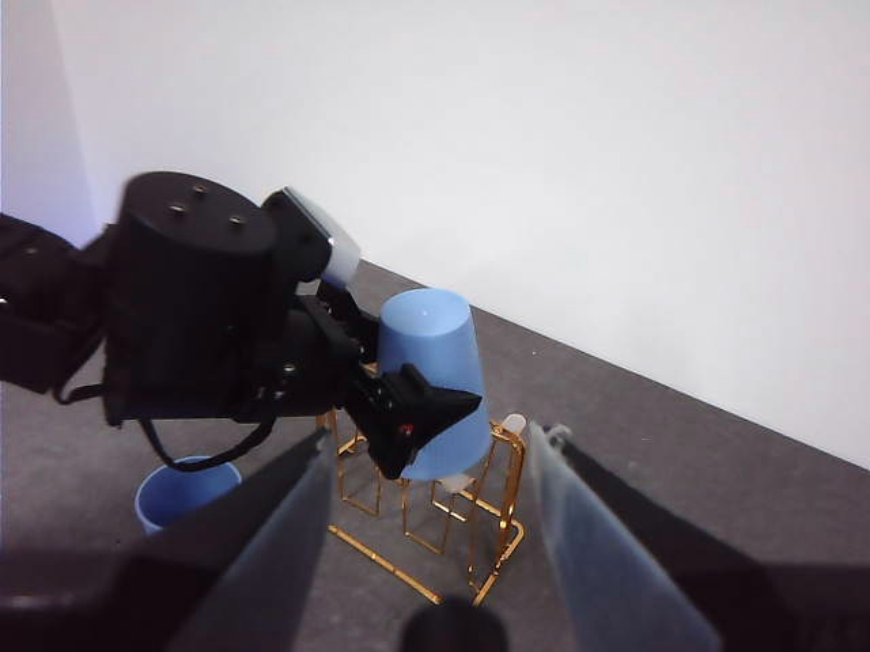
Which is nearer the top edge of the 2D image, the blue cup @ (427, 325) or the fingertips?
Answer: The blue cup @ (427, 325).
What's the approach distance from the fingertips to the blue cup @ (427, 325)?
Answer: 22.0 centimetres.
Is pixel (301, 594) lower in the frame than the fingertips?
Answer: Yes.
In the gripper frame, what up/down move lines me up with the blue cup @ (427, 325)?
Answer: Down 5.5 centimetres.
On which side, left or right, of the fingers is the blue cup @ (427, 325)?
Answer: Left.
